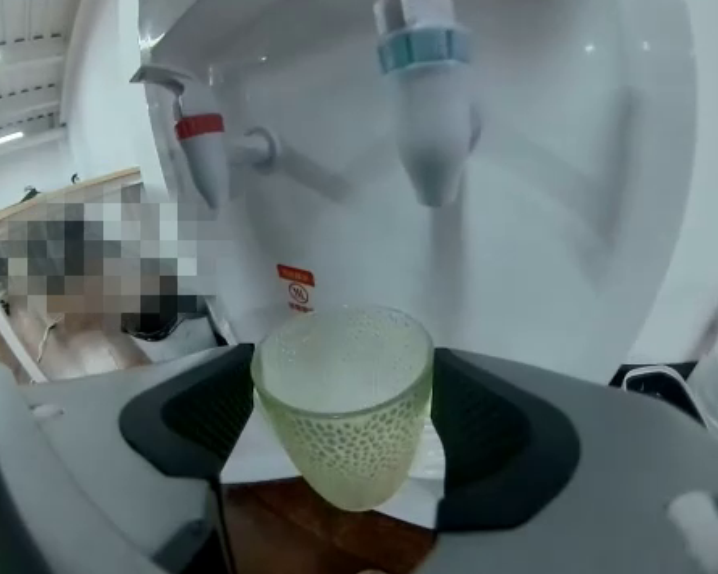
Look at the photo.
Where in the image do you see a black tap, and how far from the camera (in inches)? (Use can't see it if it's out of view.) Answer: can't see it
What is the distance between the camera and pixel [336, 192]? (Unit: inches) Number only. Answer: 4.9
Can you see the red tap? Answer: yes
